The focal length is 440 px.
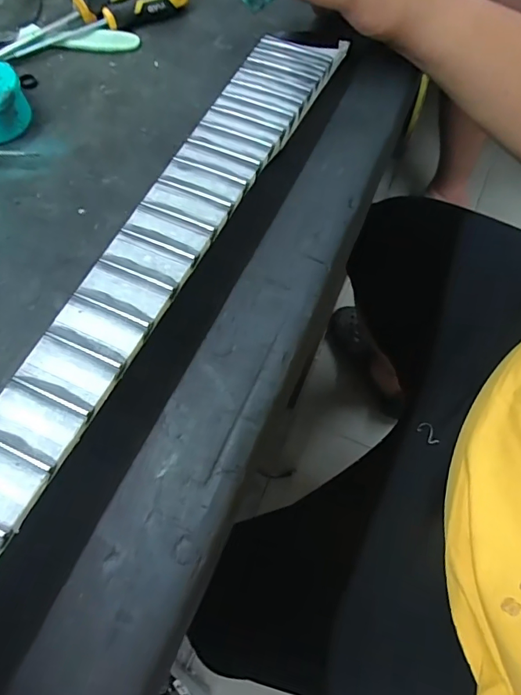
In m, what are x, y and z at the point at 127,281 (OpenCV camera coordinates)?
(-0.079, -0.040, 0.275)

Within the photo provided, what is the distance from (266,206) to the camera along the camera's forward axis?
33.1 centimetres

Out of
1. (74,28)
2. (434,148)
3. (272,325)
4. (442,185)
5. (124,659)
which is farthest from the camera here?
(434,148)

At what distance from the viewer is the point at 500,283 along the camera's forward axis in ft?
1.638

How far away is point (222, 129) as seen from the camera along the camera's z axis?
329mm

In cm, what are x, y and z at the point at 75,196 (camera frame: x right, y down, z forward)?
(-14.0, -11.6, 35.1)

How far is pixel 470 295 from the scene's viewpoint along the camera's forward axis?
50.3cm

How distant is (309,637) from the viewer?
481 millimetres

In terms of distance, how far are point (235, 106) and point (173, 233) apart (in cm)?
12.5

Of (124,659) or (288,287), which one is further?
(288,287)

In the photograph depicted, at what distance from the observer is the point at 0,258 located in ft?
1.083

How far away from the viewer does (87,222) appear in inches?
13.39

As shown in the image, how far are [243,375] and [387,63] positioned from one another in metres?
0.310

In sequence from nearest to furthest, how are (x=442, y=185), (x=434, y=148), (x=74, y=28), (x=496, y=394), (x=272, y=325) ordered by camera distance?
(x=272, y=325), (x=496, y=394), (x=74, y=28), (x=442, y=185), (x=434, y=148)

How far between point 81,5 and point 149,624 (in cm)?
49.1

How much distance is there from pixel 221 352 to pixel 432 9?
315mm

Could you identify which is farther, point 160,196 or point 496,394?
point 496,394

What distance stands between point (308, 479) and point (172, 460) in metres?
0.782

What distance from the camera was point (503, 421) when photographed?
33.0 centimetres

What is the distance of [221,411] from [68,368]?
0.299ft

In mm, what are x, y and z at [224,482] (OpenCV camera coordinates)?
(-20, 80, 261)

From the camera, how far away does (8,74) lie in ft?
1.180

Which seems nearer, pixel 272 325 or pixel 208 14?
pixel 272 325
